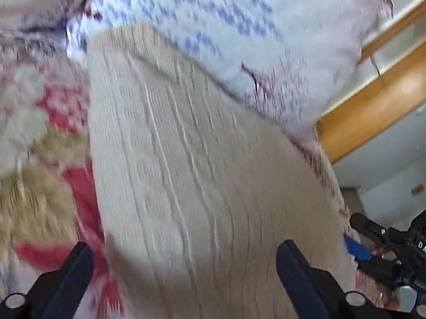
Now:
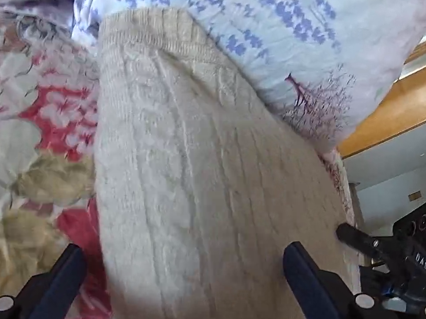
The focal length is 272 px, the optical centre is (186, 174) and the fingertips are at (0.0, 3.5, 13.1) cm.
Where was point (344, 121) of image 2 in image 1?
[307, 104]
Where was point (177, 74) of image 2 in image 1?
[146, 70]
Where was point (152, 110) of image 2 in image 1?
[129, 99]
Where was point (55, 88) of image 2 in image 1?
[58, 88]
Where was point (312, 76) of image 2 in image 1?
[263, 64]
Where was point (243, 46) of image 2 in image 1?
[197, 45]
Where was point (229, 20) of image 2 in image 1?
[182, 27]
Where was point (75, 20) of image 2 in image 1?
[68, 41]
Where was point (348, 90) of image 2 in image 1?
[302, 73]
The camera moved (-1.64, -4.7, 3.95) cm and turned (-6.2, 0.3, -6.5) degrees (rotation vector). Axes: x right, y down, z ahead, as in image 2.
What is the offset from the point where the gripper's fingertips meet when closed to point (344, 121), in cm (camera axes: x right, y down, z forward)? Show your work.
Match in image 1: (307, 104)
Lens distortion: large, but it has little effect on this depth
Corrected for the turn = (307, 104) rotated by (6.2, -0.3, 6.5) degrees = (318, 87)
Disparity in y = 87 - 121 = -34 px
Pixels from centre = 87 - 174 = -87 px
Depth = (focal length * move down - pixels from centre * move ahead) / disparity = (272 * (-4.7) - (-87) * 3.95) / (-34) = (-1278.4 - (-343.65)) / (-34) = -934.75 / (-34) = 27.5 cm
Right of the camera: about 18.6 cm
Down from the camera: about -6.2 cm
From the fingertips = (right, down, depth) - fingertips = (18.6, -6.2, 27.5) - (0.0, 3.5, 13.1) = (18.6, -9.7, 14.4) cm
Is that point where the fingertips would close? no
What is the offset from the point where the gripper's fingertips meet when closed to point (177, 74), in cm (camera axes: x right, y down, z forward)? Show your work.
Match in image 1: (146, 70)
Lens distortion: too large to triangulate
Depth: about 12.8 cm
Right of the camera: about -0.4 cm
Down from the camera: about -4.9 cm
From the fingertips = (right, down, depth) - fingertips = (-0.4, -4.9, 12.8) - (0.0, 3.5, 13.1) = (-0.4, -8.4, -0.3) cm
Is that point where the fingertips would close? no
